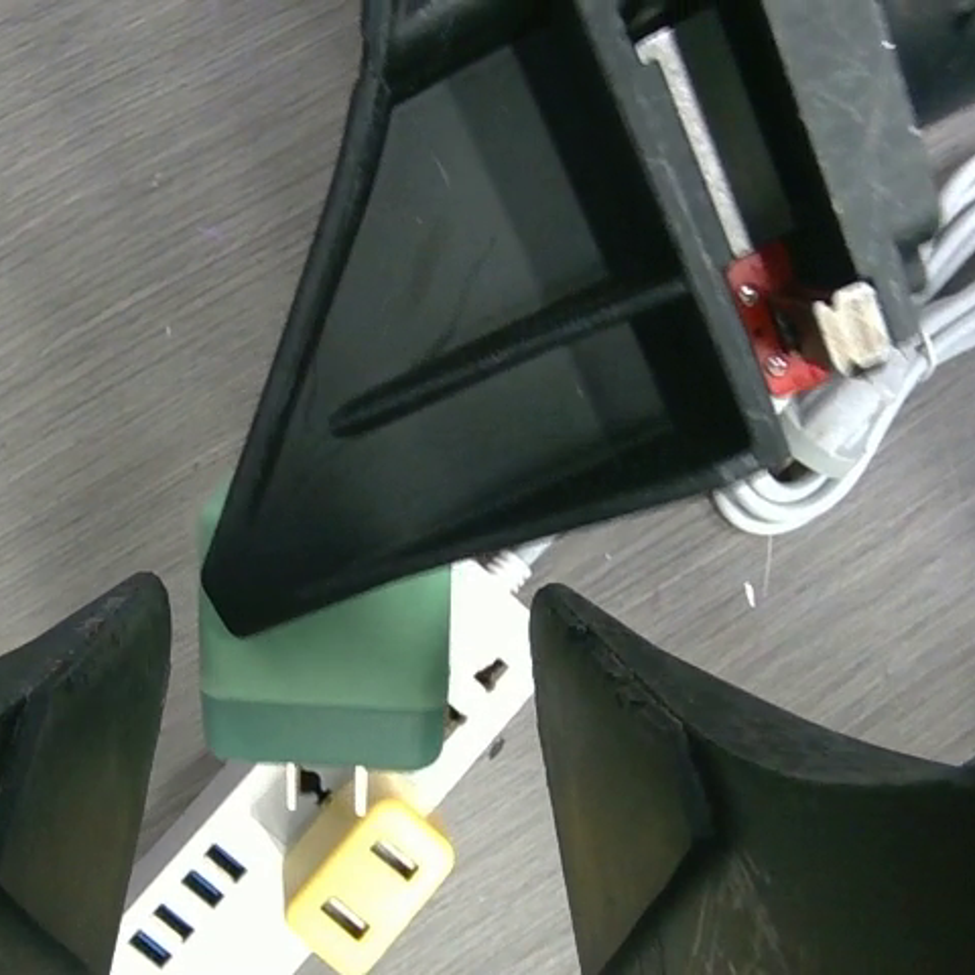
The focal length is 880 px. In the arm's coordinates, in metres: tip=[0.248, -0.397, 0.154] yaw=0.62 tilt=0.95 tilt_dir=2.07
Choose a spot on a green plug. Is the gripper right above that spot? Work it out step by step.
Green plug: pixel (321, 691)
Where the gripper would land: (346, 598)
Offset right in the picture ≈ -0.005 m
Offset up in the picture ≈ -0.015 m
Picture right, in the arm's axes = (cos(yaw), sin(yaw)) = (cos(0.62), sin(0.62)) = (0.814, 0.581)
Picture up, in the arm's axes = (-sin(yaw), cos(yaw)) = (-0.581, 0.814)
Move = offset right × picture right + offset up × picture up = -0.005 × (0.814, 0.581) + (-0.015) × (-0.581, 0.814) = (0.005, -0.015) m
Target = tip + move = (0.248, -0.397) + (0.005, -0.015) = (0.253, -0.412) m
Length of the move = √(0.005² + (-0.015)²) = 0.016 m
Lined up (within 0.02 m)? 0.016 < 0.02, so yes
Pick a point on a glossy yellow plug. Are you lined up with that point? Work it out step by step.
Glossy yellow plug: pixel (382, 872)
Where the gripper would land: (346, 598)
Offset right in the picture ≈ 0.018 m
Offset up in the picture ≈ -0.068 m
Picture right, in the arm's axes = (cos(yaw), sin(yaw)) = (cos(0.62), sin(0.62)) = (0.814, 0.581)
Picture up, in the arm's axes = (-sin(yaw), cos(yaw)) = (-0.581, 0.814)
Move = offset right × picture right + offset up × picture up = 0.018 × (0.814, 0.581) + (-0.068) × (-0.581, 0.814) = (0.054, -0.045) m
Target = tip + move = (0.248, -0.397) + (0.054, -0.045) = (0.302, -0.442) m
Length of the move = √(0.054² + (-0.045)²) = 0.070 m
Lined up (within 0.02 m)? 0.070 ≥ 0.02, so no
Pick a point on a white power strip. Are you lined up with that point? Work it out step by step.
White power strip: pixel (202, 919)
Where the gripper would land: (346, 598)
Offset right in the picture ≈ -0.025 m
Offset up in the picture ≈ -0.095 m
Picture right, in the arm's axes = (cos(yaw), sin(yaw)) = (cos(0.62), sin(0.62)) = (0.814, 0.581)
Picture up, in the arm's axes = (-sin(yaw), cos(yaw)) = (-0.581, 0.814)
Move = offset right × picture right + offset up × picture up = -0.025 × (0.814, 0.581) + (-0.095) × (-0.581, 0.814) = (0.035, -0.092) m
Target = tip + move = (0.248, -0.397) + (0.035, -0.092) = (0.283, -0.489) m
Length of the move = √(0.035² + (-0.092)²) = 0.098 m
Lined up (within 0.02 m)? 0.098 ≥ 0.02, so no
